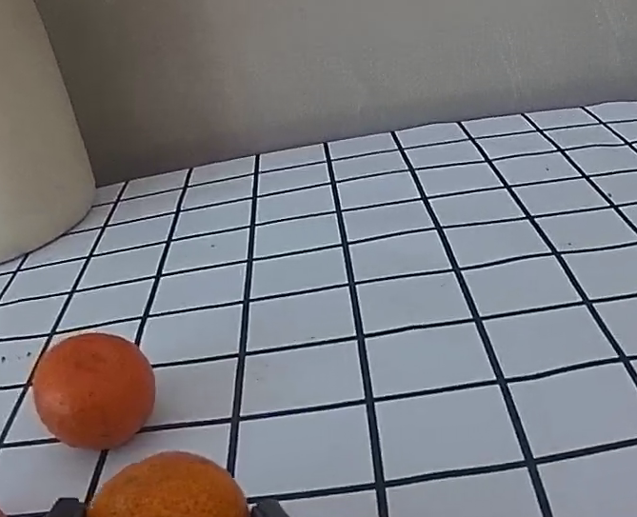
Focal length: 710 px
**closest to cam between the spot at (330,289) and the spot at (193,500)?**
the spot at (193,500)

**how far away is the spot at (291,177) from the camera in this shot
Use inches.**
about 17.3 in

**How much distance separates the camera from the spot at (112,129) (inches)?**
about 19.8 in

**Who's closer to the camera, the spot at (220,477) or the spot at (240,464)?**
the spot at (220,477)

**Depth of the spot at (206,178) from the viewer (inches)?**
about 18.3 in

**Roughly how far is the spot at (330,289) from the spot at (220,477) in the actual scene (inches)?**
about 7.5 in

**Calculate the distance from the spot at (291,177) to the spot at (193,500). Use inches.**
about 13.1 in

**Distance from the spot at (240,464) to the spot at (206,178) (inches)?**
about 10.8 in

